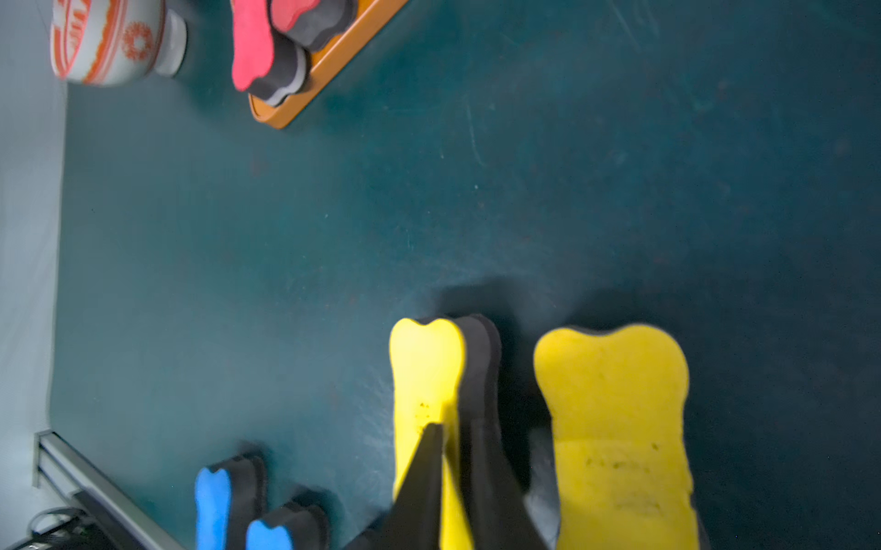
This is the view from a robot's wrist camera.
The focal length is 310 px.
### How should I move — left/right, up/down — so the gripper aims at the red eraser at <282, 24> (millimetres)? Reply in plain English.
The move is 84 millimeters left and 121 millimeters up.

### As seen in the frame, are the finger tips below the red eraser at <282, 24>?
Yes.

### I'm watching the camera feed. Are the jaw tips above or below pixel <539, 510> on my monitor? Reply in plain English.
In the photo, the jaw tips are above pixel <539, 510>.

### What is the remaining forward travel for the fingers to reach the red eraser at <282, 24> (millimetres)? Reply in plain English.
About 121 millimeters, forward only.

